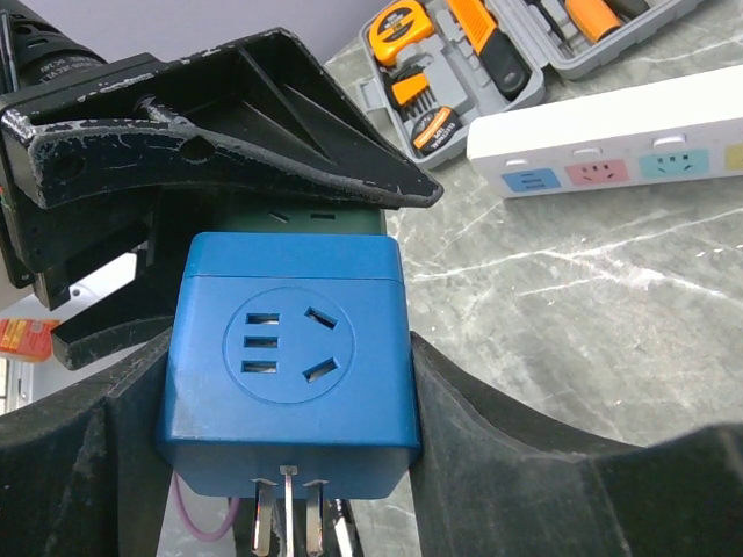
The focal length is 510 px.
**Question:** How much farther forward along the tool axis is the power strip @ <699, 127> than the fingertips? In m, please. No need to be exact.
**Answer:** 0.15

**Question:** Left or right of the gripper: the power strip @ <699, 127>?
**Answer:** right

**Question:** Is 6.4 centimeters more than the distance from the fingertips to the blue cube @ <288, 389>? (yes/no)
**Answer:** Yes.

